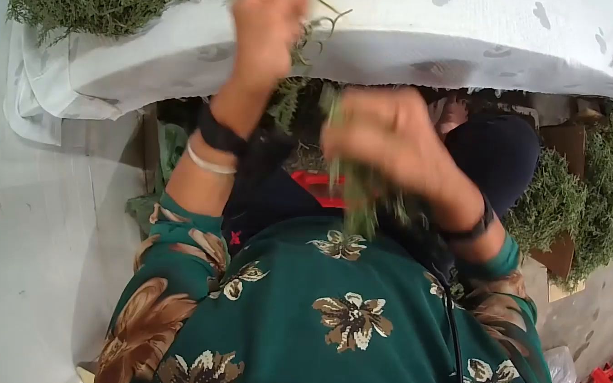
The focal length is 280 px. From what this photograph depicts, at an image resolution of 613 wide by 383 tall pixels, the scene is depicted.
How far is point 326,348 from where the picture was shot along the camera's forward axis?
0.589 ft

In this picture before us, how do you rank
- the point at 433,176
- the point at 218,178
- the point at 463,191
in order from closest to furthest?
the point at 433,176
the point at 463,191
the point at 218,178

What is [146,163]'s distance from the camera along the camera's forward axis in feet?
3.842

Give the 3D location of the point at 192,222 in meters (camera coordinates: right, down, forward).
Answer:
(-0.129, 0.034, 0.295)

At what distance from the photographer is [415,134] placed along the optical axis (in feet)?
0.582

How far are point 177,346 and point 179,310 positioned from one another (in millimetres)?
41

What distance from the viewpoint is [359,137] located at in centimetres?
18.0

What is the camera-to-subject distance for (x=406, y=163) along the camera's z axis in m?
0.180

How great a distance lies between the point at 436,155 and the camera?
18.9cm

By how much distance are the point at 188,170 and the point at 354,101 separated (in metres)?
0.196

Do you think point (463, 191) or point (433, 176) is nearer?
point (433, 176)

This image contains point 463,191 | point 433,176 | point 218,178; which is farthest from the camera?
point 218,178

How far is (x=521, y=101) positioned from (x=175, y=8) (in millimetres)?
1419

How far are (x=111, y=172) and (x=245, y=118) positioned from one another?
980 millimetres

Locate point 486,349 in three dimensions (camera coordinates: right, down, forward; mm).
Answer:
(155, 140, 176)

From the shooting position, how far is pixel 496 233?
25.0 centimetres

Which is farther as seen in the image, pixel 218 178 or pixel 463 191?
pixel 218 178

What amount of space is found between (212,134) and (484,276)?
0.351 m

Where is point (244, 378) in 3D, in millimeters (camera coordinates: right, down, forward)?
(-44, 126, 154)

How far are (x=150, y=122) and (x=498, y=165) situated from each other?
1.309m

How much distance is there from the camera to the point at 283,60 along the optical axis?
0.788 feet

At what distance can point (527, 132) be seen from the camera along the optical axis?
0.313 meters
